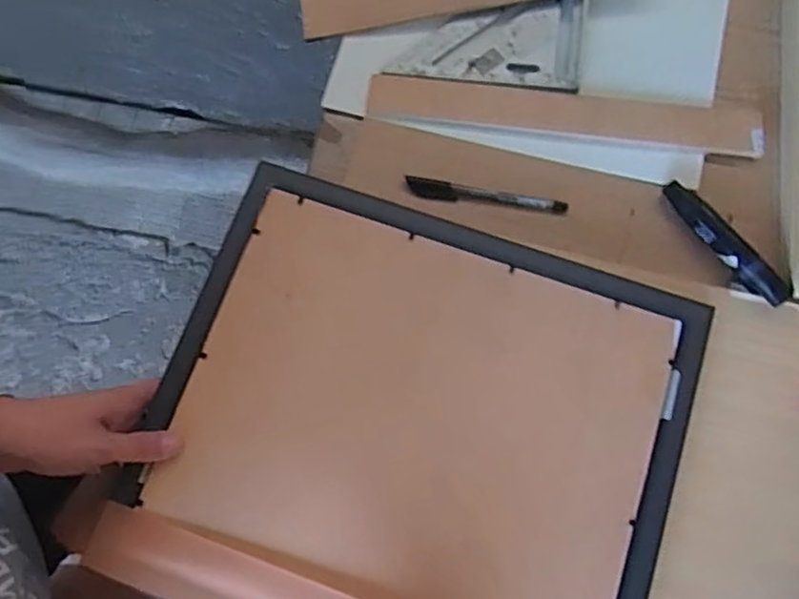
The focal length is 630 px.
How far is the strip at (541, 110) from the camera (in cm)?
57.7
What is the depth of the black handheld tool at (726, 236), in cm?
53.2
